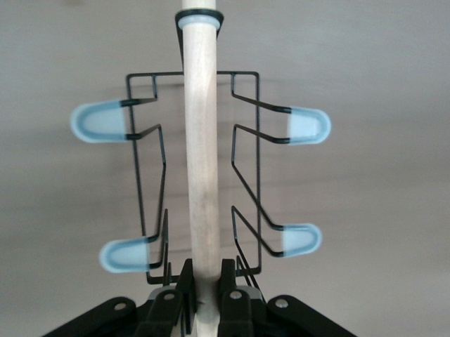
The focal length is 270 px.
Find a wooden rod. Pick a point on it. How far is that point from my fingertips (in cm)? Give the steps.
Where the fingertips would meet: at (210, 274), depth ≈ 16.4 cm
Wooden rod: at (199, 35), depth ≈ 11.4 cm
Forward = object depth - fingertip depth = 11.4 - 16.4 = -5.0 cm
Right of the fingertips ≈ -0.1 cm
Down from the fingertips ≈ -11.9 cm
Distance = √(forward² + right² + down²) = √((-5.0)² + (-0.1)² + (-11.9)²) = 12.9 cm
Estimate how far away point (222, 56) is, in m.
0.329
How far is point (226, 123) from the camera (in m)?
0.355
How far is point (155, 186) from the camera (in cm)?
37.2
